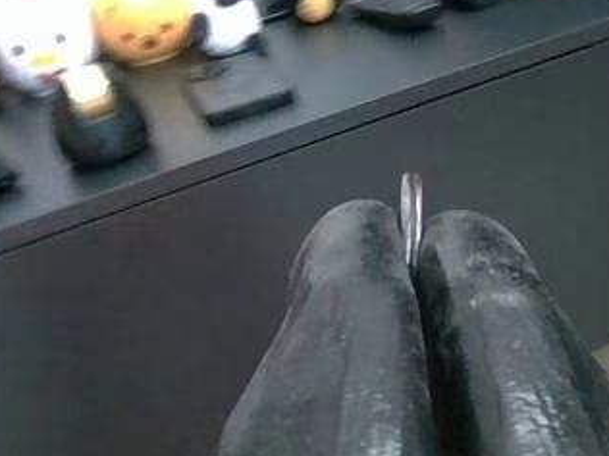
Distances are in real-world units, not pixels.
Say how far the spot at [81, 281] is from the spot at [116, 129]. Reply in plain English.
Best guess: 11 cm.
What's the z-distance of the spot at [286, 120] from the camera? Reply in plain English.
About 60 cm from the camera.
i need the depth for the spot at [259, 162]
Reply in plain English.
58 cm or so.
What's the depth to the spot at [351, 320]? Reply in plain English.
That's 7 cm.
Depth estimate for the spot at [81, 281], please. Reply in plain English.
57 cm, roughly.
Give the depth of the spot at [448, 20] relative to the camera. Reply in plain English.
About 74 cm.
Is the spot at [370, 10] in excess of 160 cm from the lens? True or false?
false
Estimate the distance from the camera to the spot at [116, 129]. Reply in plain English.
Maybe 59 cm.
